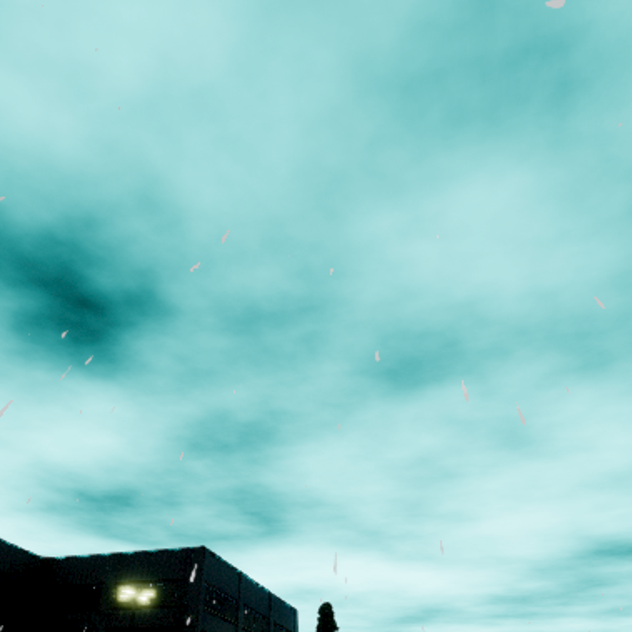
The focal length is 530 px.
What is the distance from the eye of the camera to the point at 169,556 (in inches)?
1747

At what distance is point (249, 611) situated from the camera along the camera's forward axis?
167 feet

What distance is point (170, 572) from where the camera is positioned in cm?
4353

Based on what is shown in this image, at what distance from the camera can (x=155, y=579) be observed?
43525mm

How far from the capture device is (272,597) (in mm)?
56120

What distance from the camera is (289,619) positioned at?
60175mm

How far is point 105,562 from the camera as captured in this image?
149 feet

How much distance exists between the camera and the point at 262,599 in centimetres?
5407

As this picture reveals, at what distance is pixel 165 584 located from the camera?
43193 mm
